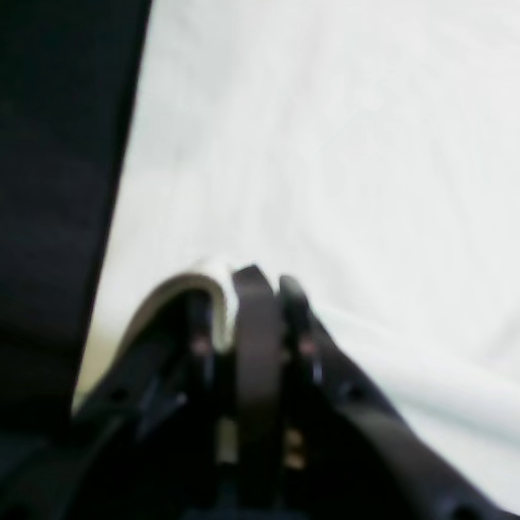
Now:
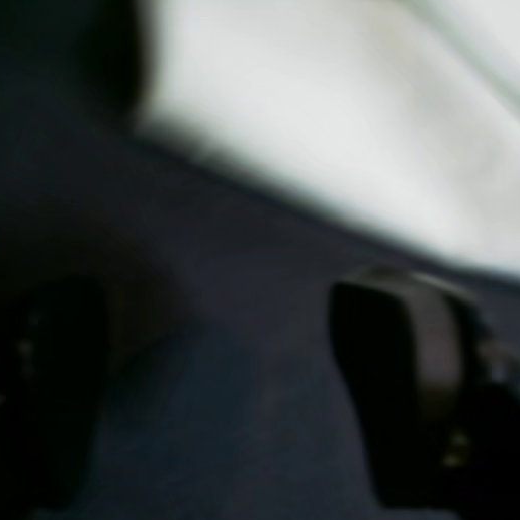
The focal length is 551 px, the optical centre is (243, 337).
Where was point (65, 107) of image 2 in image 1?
[29, 409]
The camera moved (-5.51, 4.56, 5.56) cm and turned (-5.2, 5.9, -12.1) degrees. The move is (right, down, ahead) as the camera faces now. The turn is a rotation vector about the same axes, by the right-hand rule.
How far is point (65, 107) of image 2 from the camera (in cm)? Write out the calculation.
Match in image 1: (29, 409)
Lens distortion: small
Without the rotation = (29, 409) rotated by (5.2, -5.9, 12.1) degrees = (-44, 307)
Shift in y = 307 - 107 = 200 px
Pixels from centre = 307 - 337 = -30 px
Depth = (focal length * move down - pixels from centre * move ahead) / shift = (551 * 4.56 - (-30) * 5.56) / 200 = (2512.56 - (-166.8)) / 200 = 2679.36 / 200 = 13.4 cm
